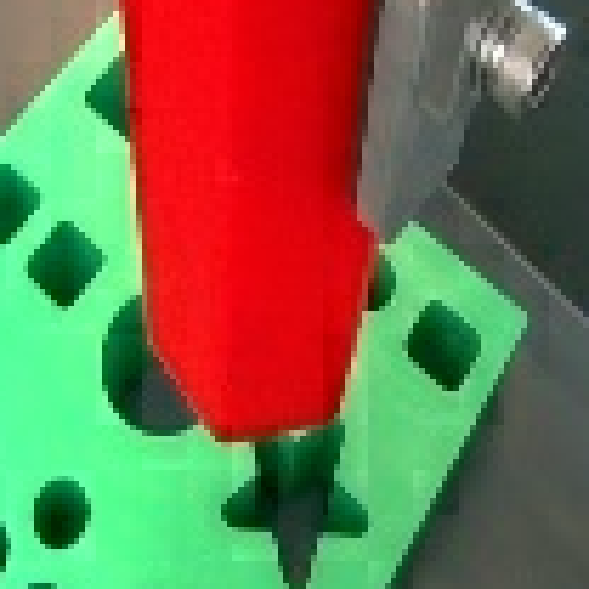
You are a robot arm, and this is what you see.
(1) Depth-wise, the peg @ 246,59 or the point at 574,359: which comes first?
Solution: The peg @ 246,59.
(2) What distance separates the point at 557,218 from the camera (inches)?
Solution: 17.0 in.
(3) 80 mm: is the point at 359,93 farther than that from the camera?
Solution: Yep.
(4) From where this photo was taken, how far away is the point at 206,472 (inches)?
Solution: 13.6 in.
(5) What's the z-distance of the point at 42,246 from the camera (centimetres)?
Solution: 38.0 cm.
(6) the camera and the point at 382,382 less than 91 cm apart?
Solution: Yep.
